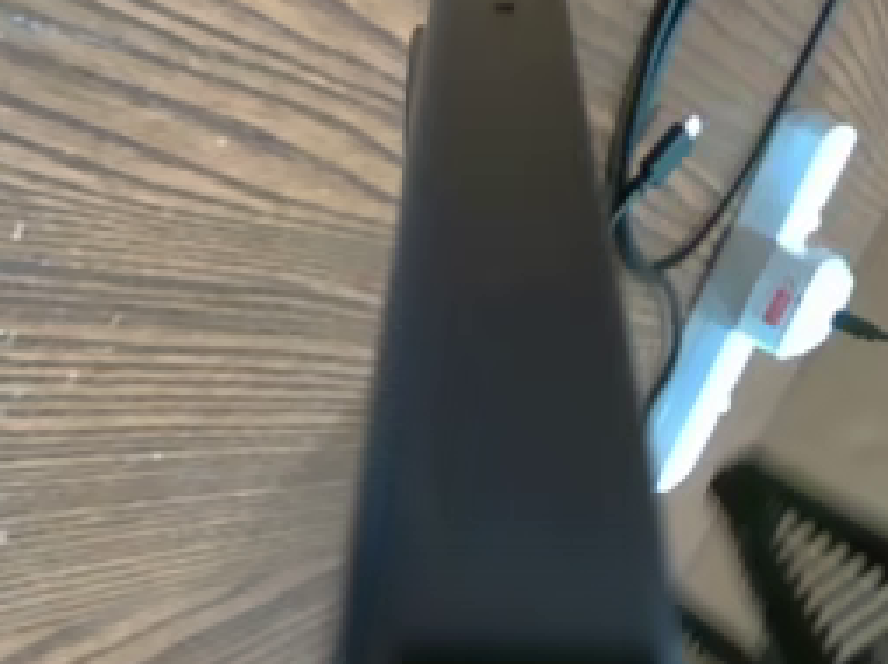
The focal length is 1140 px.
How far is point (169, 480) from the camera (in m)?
0.274
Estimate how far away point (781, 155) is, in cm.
53.5
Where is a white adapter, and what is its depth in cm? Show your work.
Pixel: (777, 288)
Edges: (704, 285), (822, 340)
Size in pixels = sqrt((822 - 704)**2 + (340 - 285)**2) = 130 px
True size ~ 6.3 cm
Depth = focal length * true size / size in pixels = 1140 * 6.3 / 130 = 55.2 cm
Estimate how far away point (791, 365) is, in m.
0.914
